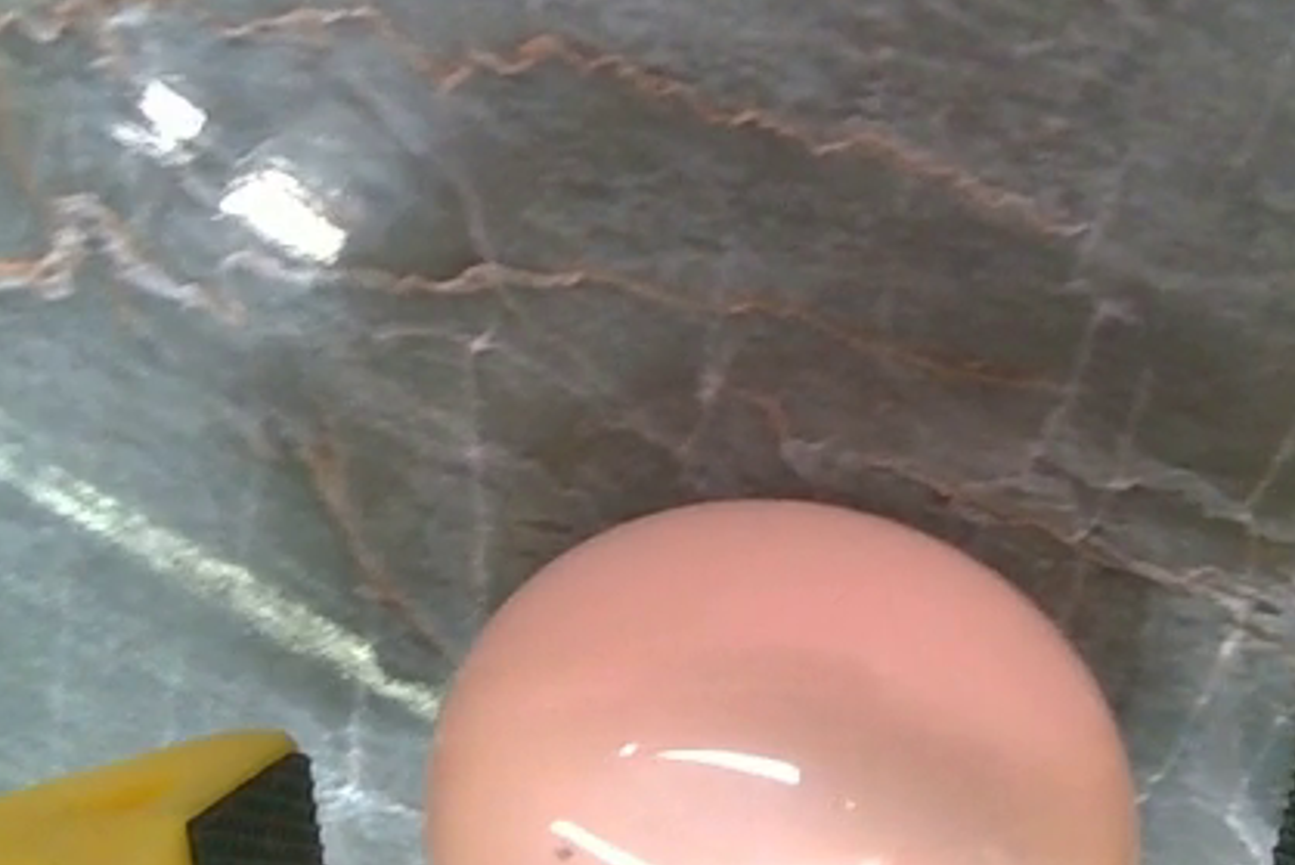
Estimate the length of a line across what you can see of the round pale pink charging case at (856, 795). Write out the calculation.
Physical span ≈ 4.9 cm
Endpoints: (429, 795), (1132, 795)
Apparent span = 1132 - 429 = 703 px
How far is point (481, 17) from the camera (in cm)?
7.5
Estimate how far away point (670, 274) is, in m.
0.08
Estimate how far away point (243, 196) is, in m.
0.08
